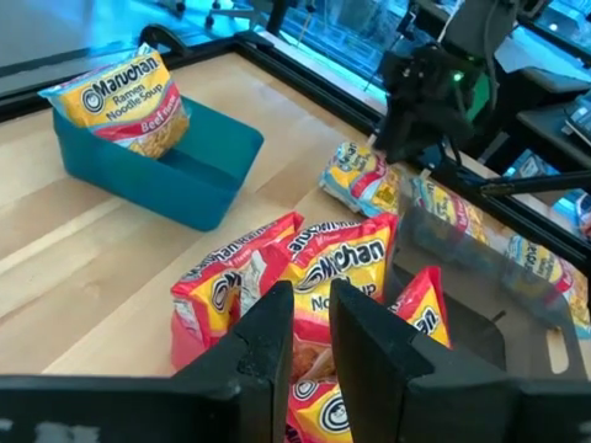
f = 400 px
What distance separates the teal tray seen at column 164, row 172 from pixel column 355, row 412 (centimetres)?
31.6
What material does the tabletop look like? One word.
Wood
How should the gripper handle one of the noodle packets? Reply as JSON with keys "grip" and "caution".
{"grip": "light pinch on the packet, slow close", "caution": "too much force can crush the dry noodles or tear the wrapper"}
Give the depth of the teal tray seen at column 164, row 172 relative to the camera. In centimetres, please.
35.7
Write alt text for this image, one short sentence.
A robot gripper hovers over packets of Maruchan ramen, with bins and another robot arm nearby.
